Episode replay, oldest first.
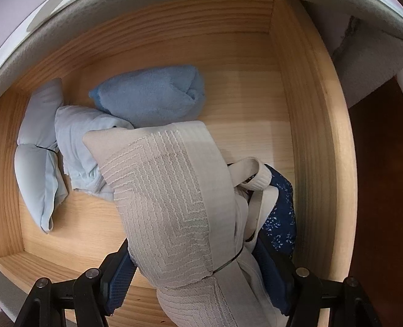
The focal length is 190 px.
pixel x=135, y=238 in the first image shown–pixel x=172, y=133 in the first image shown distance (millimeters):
49
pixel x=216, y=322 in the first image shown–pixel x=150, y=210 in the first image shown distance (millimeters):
61
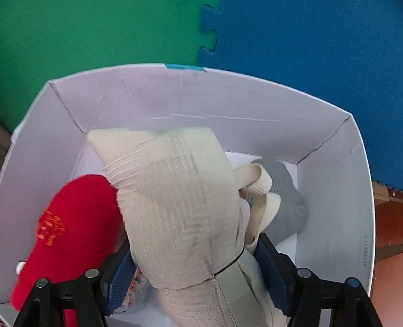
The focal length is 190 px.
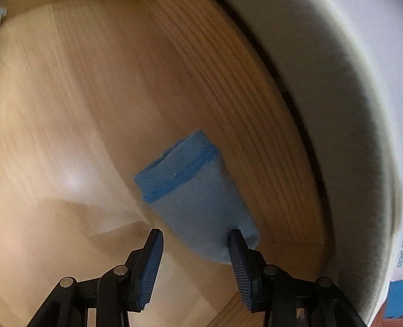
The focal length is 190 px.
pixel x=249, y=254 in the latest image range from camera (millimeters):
89
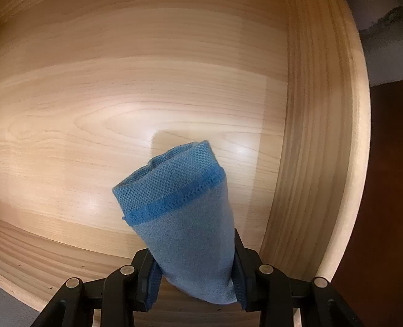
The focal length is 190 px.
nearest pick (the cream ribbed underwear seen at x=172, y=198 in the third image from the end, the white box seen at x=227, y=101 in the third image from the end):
cream ribbed underwear
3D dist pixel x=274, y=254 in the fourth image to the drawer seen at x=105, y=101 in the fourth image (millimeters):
181
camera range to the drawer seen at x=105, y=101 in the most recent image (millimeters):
129
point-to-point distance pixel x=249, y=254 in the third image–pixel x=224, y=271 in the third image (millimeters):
116
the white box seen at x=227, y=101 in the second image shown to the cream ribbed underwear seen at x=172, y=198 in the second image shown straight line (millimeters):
115
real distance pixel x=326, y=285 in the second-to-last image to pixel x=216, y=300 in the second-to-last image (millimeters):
152
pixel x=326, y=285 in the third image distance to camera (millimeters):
58
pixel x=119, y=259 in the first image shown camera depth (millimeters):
75
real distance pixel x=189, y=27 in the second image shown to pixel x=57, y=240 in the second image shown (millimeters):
292
